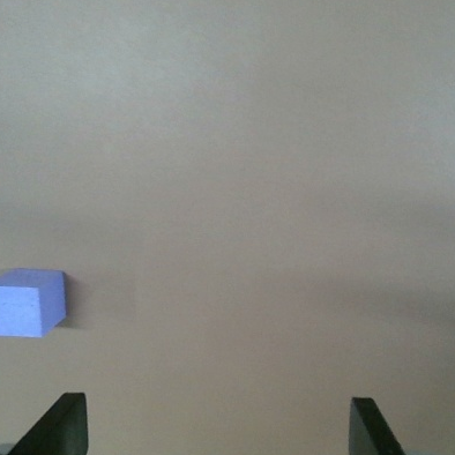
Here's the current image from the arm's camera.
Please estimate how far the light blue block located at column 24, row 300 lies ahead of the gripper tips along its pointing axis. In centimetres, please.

Around 32.4 cm forward.

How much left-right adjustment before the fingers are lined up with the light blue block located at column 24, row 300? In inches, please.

Around 9.2 in to the left.

